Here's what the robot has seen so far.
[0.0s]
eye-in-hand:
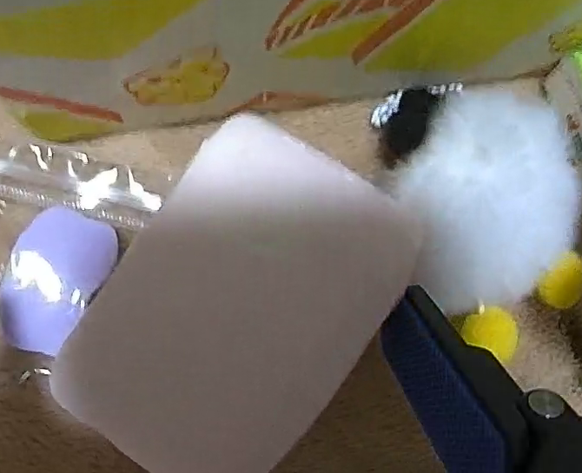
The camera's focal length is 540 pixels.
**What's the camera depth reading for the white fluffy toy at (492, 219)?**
0.123 meters.

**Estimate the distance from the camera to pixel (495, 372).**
0.088 meters.

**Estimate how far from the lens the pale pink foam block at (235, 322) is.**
0.100 meters.

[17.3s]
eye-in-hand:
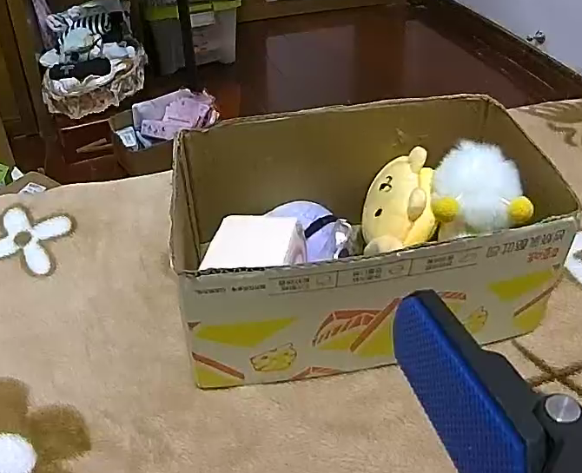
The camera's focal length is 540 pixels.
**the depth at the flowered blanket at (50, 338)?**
0.357 meters.

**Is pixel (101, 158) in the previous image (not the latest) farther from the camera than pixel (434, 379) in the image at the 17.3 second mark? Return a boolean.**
True

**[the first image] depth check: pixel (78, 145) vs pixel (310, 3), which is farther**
Pixel (78, 145).

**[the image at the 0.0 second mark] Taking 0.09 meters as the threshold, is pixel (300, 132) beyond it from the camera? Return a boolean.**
True

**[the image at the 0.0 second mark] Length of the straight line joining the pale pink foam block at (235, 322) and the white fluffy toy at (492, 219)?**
0.066 meters.

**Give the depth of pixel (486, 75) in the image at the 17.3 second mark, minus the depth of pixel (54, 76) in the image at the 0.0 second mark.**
1.589 meters.

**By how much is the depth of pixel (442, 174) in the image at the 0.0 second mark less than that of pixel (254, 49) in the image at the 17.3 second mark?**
1.696 meters.

